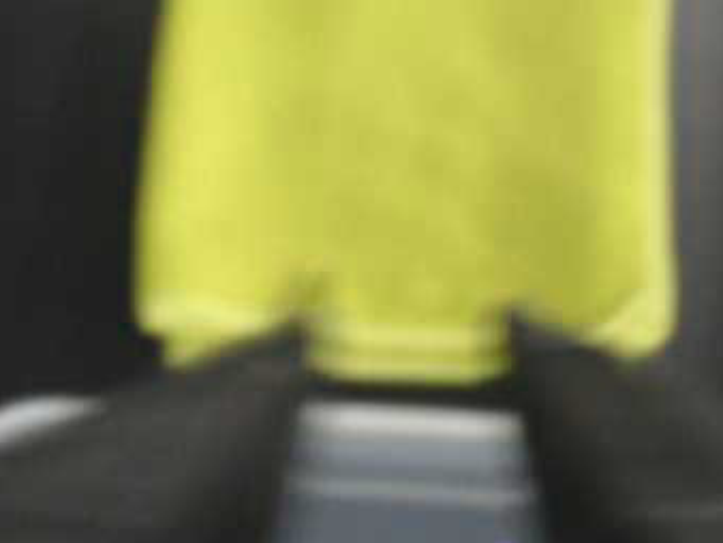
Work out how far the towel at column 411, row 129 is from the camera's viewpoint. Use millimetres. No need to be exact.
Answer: 399 mm
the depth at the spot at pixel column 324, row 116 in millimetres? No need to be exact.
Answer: 400 mm
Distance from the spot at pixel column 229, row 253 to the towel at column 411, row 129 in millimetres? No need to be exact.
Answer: 65 mm
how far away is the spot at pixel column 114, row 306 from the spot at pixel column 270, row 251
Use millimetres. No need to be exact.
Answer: 62 mm
